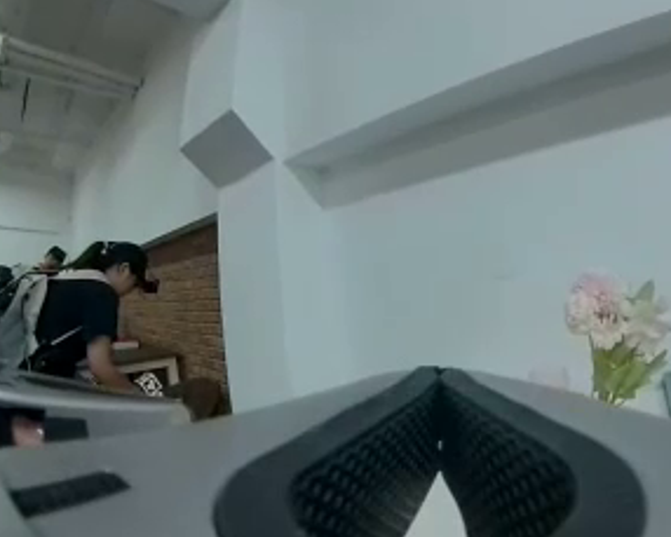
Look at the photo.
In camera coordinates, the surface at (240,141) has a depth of 1122 millimetres.
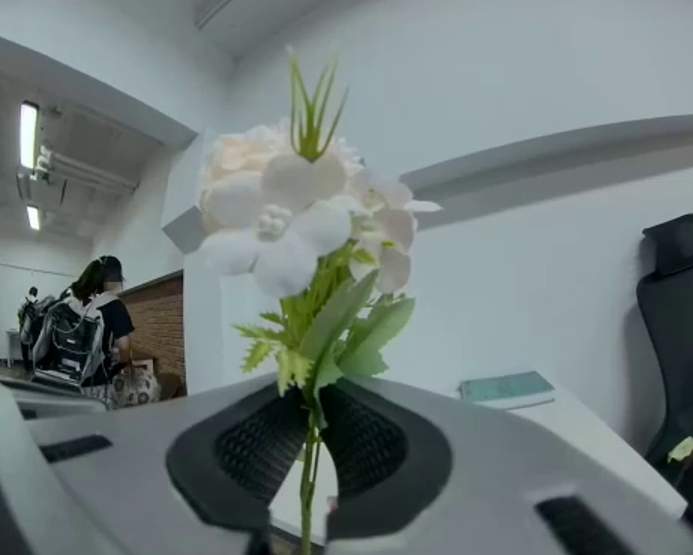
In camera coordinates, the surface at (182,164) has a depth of 1033 millimetres.
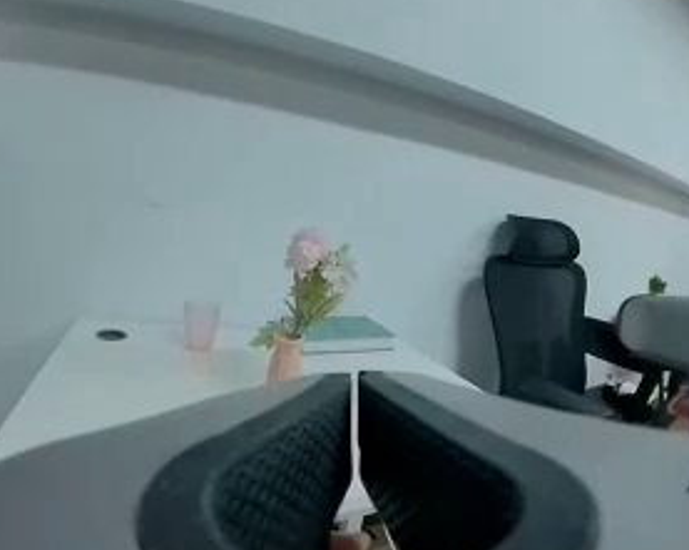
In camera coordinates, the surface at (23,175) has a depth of 686 millimetres.
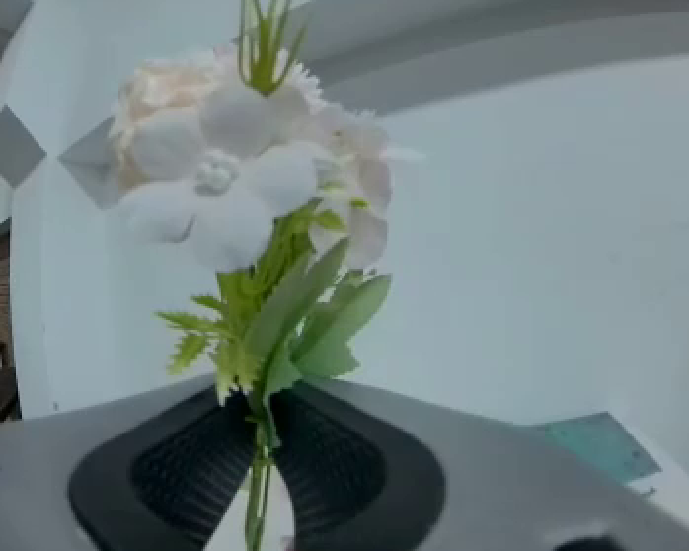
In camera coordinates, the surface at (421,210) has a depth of 486 millimetres.
